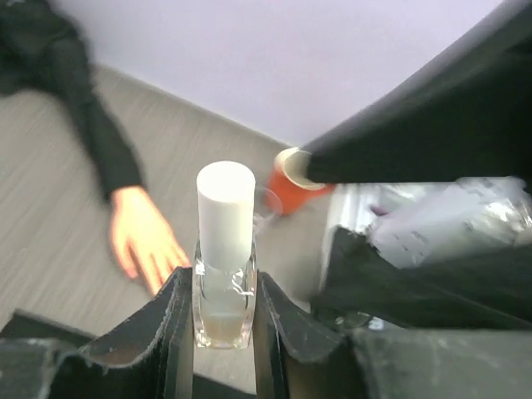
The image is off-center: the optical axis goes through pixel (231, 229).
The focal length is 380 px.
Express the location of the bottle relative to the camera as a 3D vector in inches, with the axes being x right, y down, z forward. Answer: (-0.1, 0.3, 4.4)
